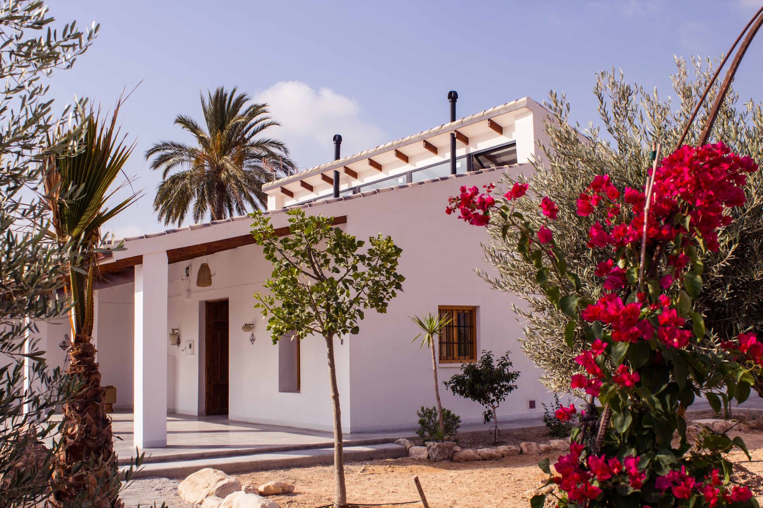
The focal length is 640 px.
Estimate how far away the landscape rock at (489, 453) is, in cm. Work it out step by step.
Endpoints: (477, 453), (502, 453)
Real span ≈ 36.6 cm
Span in pixels = 502 - 477 = 25 px
Depth = focal length · real span / span in pixels = 640 · 36.6 / 25 = 937.0 cm
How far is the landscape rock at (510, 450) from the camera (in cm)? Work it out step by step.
Endpoints: (496, 449), (520, 448)
Real span ≈ 35.9 cm
Span in pixels = √((520 - 496)² + (449 - 448)²) = 24 px
Depth = focal length · real span / span in pixels = 640 · 35.9 / 24 = 957.3 cm
